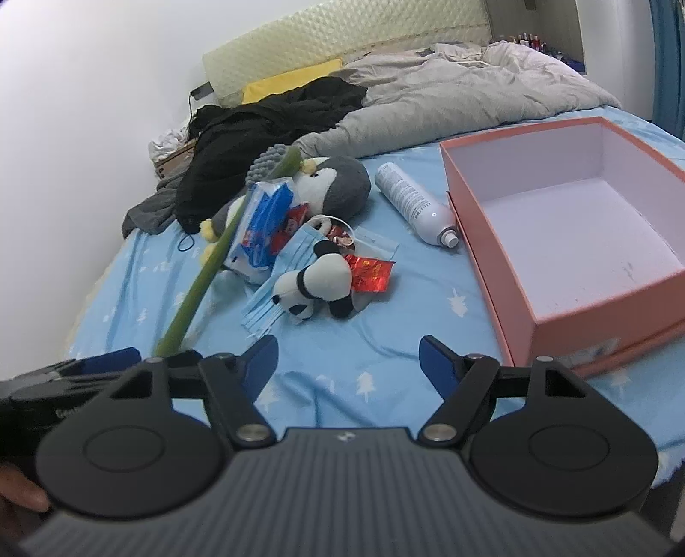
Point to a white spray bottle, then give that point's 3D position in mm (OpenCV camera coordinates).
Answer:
(415, 202), at (98, -94, 454)

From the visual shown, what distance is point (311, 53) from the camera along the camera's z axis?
1606 millimetres

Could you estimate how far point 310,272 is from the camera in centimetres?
38.2

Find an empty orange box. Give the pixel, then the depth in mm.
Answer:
(492,240), 255 mm

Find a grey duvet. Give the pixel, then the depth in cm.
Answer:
(449,89), 65.7 cm

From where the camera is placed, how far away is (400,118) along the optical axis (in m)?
0.66

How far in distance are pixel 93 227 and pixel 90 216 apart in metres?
0.06

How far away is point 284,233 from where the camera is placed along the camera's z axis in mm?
484

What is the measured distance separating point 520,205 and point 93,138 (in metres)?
1.94

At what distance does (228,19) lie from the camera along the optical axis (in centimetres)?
148.6

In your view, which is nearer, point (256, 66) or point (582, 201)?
point (582, 201)

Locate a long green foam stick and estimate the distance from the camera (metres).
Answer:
(208, 268), 0.459 metres

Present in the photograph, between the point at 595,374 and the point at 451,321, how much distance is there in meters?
0.18

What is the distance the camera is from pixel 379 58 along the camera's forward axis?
1.01 m

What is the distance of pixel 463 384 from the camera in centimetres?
7.5

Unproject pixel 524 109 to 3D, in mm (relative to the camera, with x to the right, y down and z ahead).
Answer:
(424, -376, 610)

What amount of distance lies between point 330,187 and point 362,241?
10.3 centimetres

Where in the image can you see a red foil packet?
(370,272)

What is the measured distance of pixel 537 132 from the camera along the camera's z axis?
1.304ft

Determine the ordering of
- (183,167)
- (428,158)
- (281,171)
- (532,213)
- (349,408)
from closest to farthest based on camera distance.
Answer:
(349,408) → (532,213) → (281,171) → (428,158) → (183,167)

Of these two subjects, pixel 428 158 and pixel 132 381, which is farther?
pixel 428 158

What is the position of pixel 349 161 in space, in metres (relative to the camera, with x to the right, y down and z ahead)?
(0.002, -0.180, 0.528)

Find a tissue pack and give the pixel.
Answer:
[266, 227]
